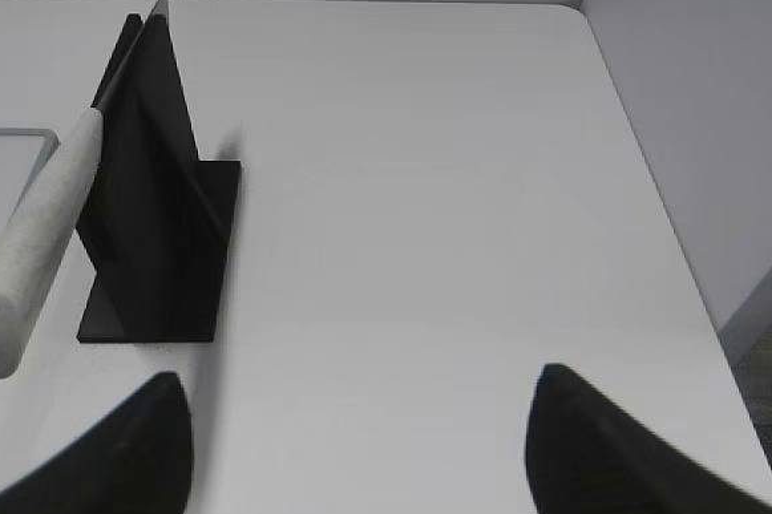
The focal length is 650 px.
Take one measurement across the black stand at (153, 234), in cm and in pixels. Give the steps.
Physical size ≈ 16.9 cm
Edges: (139, 341), (176, 69)
Size in the image = √((176 - 139)² + (341 - 69)²) = 275 px
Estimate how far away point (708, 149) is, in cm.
41.4
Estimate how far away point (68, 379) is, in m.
0.363
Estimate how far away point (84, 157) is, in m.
0.277
